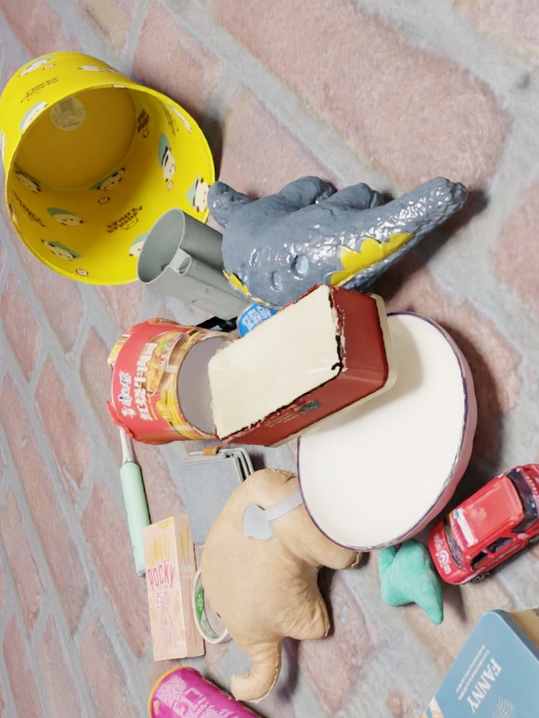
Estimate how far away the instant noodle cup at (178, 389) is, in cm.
95.1
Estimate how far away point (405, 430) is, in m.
0.708
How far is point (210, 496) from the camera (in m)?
0.947
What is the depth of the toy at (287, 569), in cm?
83.9
